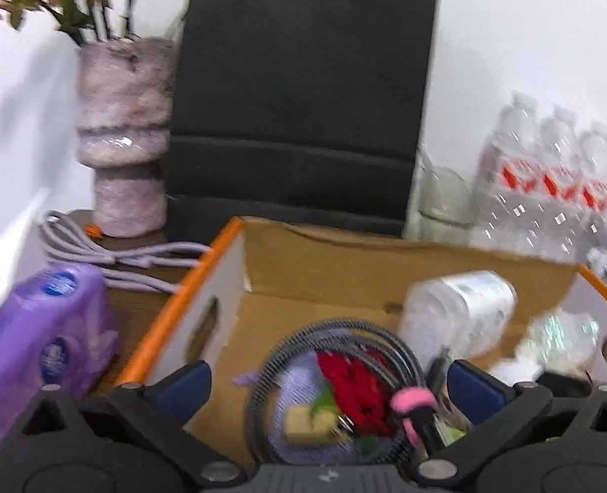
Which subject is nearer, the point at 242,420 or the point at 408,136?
the point at 242,420

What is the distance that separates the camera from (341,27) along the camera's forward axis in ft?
1.02

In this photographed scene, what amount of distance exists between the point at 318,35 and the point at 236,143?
13.5cm

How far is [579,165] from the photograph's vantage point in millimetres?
377

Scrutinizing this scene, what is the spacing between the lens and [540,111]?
0.40 metres

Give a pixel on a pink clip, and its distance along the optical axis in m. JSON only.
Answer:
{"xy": [411, 400], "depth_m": 0.143}

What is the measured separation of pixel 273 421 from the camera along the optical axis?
176 mm

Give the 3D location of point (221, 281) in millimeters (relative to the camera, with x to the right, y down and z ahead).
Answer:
(-58, 24, 256)

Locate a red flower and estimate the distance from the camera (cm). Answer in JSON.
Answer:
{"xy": [356, 386], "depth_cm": 15.7}

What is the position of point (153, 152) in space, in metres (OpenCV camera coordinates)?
(-0.173, -0.109, 0.392)

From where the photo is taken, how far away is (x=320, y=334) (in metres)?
0.19

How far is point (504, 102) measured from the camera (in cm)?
40.5

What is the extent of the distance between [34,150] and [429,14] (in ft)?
2.10

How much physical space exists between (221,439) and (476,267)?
9.68 inches

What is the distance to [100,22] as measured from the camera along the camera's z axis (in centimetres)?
32.3

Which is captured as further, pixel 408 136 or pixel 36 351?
pixel 408 136

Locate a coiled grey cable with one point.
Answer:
(267, 386)

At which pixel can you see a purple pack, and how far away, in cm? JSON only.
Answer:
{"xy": [44, 336], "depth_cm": 16.1}

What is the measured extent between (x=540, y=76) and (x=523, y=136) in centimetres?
10.3

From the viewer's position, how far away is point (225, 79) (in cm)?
33.7

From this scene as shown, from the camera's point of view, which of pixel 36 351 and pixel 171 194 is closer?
pixel 36 351
